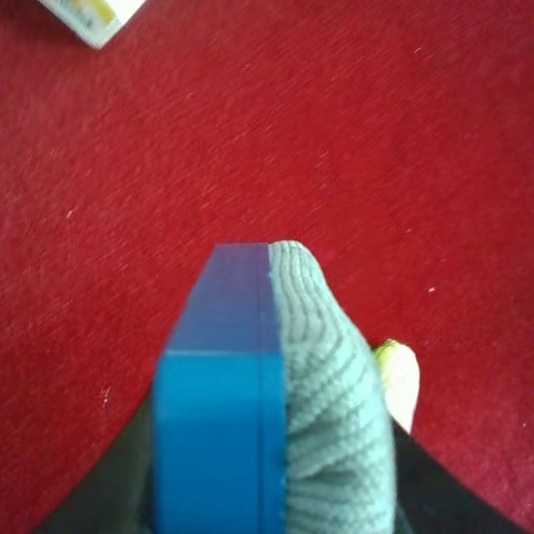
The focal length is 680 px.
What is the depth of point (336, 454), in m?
0.075
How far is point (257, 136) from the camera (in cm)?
30.0
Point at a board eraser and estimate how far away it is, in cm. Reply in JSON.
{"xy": [220, 386], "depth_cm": 7.1}
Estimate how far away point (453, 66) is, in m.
0.352
